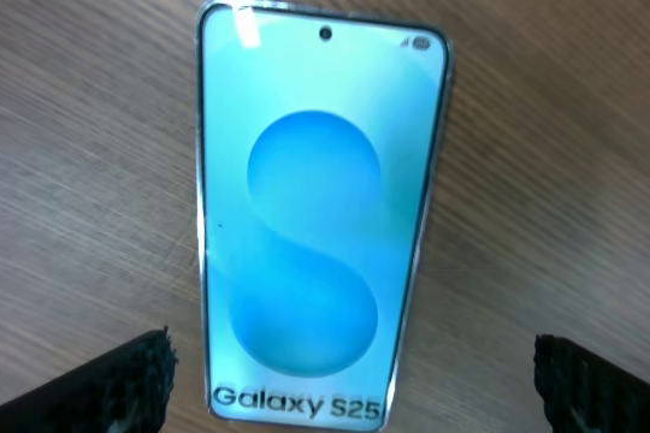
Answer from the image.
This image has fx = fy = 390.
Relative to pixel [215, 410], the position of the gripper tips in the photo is higher.
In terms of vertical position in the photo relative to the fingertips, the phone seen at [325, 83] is further up.
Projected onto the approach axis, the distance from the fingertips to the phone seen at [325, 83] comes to 4.6 cm.
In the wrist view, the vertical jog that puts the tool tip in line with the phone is 5.7 cm up.
